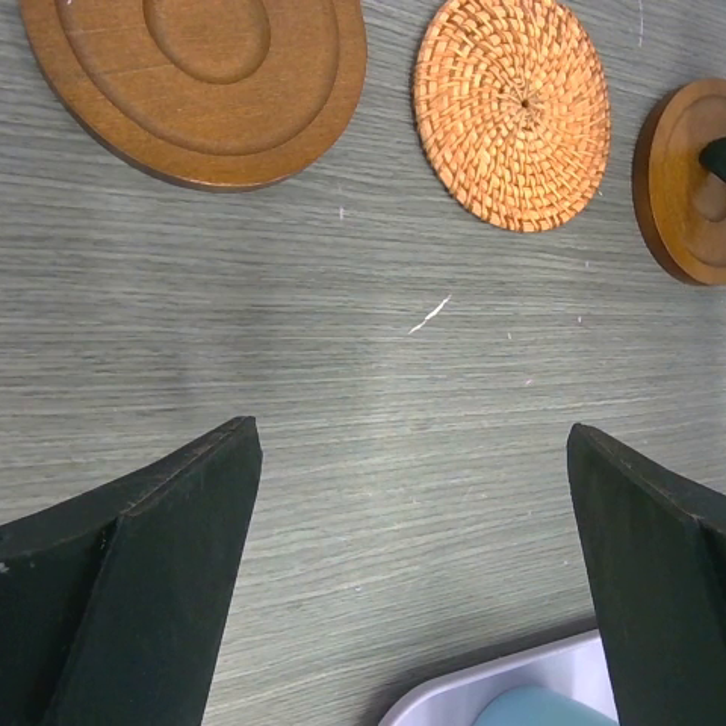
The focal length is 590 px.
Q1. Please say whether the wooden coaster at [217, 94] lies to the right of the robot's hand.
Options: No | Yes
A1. No

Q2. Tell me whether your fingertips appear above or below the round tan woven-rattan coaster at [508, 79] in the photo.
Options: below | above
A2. below

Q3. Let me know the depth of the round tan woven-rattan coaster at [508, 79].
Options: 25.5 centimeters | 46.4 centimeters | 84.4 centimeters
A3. 25.5 centimeters

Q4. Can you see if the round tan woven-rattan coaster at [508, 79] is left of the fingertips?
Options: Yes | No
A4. No

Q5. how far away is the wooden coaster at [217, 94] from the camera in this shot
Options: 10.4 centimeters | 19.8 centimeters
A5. 19.8 centimeters

